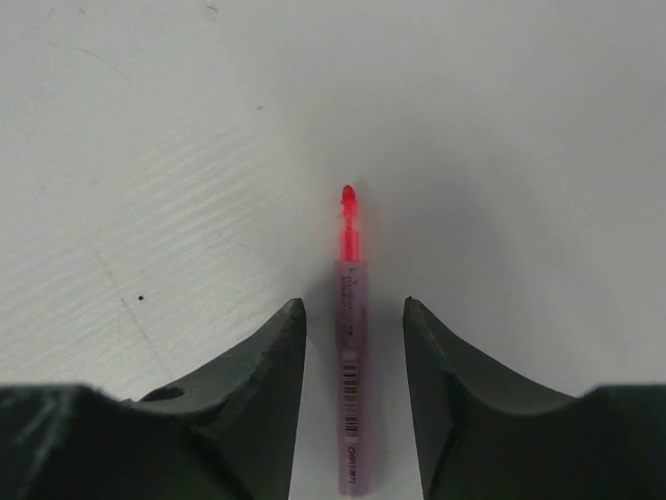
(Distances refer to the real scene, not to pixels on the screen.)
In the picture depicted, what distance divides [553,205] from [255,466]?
0.418ft

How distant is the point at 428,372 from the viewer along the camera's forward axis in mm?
93

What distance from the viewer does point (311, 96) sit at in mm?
155

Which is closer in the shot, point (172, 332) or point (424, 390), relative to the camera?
point (424, 390)

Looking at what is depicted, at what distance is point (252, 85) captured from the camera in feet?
0.512

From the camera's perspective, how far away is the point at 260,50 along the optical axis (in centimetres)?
15.7

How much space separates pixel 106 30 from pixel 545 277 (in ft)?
0.567

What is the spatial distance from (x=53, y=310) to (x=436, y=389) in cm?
13.3

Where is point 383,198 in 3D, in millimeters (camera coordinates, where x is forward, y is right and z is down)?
(153, 17, -17)

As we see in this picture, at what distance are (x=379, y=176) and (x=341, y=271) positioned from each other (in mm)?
35

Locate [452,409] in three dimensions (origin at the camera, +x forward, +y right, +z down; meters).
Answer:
(0.071, 0.019, 0.026)

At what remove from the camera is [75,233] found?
0.155 metres

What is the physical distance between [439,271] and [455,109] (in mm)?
56

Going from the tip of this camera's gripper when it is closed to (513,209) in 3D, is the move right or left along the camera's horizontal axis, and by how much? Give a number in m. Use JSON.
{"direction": "right", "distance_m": 0.054}

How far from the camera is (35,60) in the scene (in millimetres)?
159

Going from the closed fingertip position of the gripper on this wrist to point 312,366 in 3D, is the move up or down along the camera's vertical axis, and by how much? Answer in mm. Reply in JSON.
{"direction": "down", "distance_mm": 20}

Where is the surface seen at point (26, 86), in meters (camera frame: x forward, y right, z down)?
(0.159, -0.104, -0.055)

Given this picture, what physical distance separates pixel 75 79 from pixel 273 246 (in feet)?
0.291

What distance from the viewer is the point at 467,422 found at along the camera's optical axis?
61 millimetres

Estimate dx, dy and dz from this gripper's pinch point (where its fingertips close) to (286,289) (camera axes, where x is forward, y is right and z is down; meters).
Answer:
(0.003, -0.023, -0.006)

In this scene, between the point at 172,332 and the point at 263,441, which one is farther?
the point at 172,332

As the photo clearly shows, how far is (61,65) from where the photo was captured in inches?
6.24

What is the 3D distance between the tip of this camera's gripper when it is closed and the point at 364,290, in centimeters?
0.7

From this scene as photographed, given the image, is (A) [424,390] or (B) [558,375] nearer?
(A) [424,390]

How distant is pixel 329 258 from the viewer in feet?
0.499
